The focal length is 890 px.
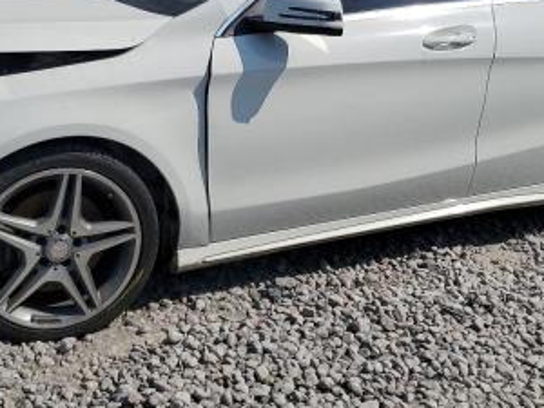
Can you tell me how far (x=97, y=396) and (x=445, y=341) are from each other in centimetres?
134

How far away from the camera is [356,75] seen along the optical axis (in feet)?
11.6

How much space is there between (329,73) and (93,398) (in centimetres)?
147

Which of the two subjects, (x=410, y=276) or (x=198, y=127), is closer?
(x=198, y=127)

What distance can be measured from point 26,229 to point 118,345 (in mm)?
568

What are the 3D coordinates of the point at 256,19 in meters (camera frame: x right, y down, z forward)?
(-0.06, -0.70, 3.32)

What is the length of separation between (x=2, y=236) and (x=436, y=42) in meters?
1.89

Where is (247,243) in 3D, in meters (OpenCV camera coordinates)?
(-0.10, 0.15, 3.55)

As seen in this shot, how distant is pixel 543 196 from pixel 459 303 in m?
0.86

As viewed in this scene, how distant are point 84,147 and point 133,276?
54 cm

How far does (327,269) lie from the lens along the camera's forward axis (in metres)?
4.00

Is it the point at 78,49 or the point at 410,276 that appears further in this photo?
the point at 410,276

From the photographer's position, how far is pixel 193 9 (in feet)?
10.9

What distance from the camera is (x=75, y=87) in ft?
9.98

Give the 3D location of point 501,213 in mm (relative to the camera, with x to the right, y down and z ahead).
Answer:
(1200, 42, 4746)

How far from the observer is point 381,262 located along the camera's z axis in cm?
410

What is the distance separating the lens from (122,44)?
10.4 feet

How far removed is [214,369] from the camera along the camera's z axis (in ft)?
10.6

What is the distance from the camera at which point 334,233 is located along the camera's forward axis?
375 centimetres

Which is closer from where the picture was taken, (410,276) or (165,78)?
(165,78)

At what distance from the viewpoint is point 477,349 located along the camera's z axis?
348cm
